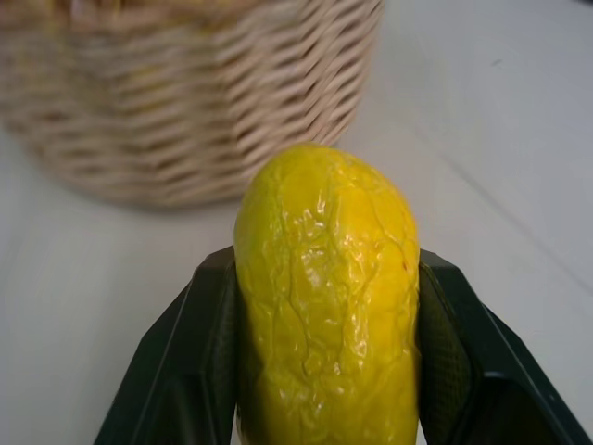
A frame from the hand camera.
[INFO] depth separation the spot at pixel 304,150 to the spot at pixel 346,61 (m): 0.082
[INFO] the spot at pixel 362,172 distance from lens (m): 0.077
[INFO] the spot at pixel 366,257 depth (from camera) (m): 0.066
